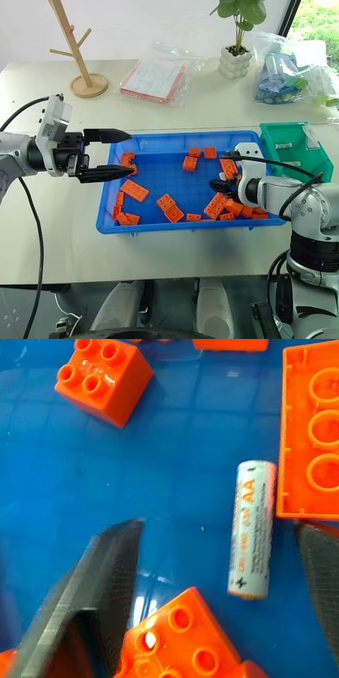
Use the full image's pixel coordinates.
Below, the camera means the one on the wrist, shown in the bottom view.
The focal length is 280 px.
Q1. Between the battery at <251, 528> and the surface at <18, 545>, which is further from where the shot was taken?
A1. surface at <18, 545>

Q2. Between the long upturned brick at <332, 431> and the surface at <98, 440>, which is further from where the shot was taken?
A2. surface at <98, 440>

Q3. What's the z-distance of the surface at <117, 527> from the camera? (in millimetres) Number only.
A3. 88

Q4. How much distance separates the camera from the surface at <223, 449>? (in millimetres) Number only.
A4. 123

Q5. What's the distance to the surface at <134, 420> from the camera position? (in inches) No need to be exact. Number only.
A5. 6

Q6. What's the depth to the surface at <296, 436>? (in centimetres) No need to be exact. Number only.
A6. 9

